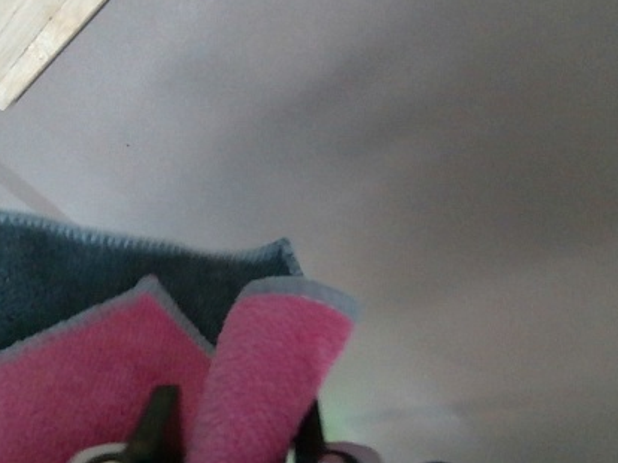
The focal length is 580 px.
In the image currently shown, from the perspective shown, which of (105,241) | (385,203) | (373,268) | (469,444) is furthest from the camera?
(469,444)

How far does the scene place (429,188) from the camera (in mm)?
434

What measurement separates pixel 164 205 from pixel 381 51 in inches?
10.44

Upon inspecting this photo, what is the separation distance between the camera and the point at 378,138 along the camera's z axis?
417mm

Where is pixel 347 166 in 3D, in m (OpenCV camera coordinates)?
(0.029, -0.050, 0.443)

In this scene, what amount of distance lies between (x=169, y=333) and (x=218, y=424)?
64 mm

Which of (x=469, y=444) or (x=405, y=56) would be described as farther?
(x=469, y=444)

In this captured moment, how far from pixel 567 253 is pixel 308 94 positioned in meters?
0.222

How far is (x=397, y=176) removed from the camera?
0.435 metres

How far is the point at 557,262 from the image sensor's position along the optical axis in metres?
0.443

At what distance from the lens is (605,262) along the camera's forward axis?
429 millimetres

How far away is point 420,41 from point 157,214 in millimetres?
307

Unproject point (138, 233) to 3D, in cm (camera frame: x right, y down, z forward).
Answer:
(-17.6, 0.2, 58.5)

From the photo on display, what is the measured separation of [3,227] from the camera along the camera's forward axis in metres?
0.175

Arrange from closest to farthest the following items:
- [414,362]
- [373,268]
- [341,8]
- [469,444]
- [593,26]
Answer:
[593,26] → [341,8] → [373,268] → [414,362] → [469,444]

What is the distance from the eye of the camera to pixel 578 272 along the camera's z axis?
1.454ft

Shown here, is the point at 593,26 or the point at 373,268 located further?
the point at 373,268

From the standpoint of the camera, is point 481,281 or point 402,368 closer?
point 481,281

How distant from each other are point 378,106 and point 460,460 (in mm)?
460

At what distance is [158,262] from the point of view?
0.663 ft

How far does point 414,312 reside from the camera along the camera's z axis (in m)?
0.530

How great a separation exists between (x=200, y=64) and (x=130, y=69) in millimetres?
65

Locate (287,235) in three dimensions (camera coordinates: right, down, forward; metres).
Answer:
(-0.020, 0.003, 0.514)
